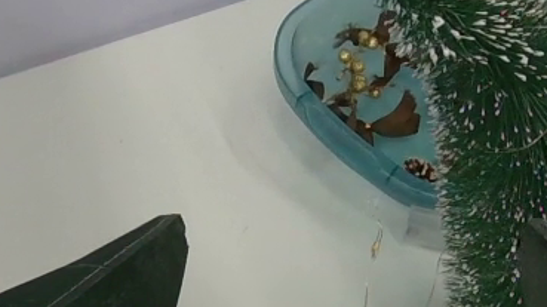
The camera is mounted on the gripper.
(1) Does the extended centerline of the gripper come within 40 mm of the tree at (546,125)? (Y/N)
Solution: N
(2) Determine the axial distance between the fingertips and the tree at (546,125).
Solution: 51 mm
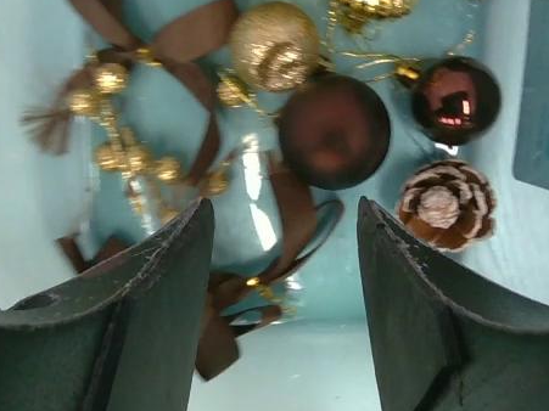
(3) Does the extended centerline of the gripper come within 30 mm of the small dark red bauble at (334,123)? (Y/N)
Solution: Y
(4) Determine the axial distance between the fingertips and the small dark red bauble at (334,123).
Solution: 44 mm
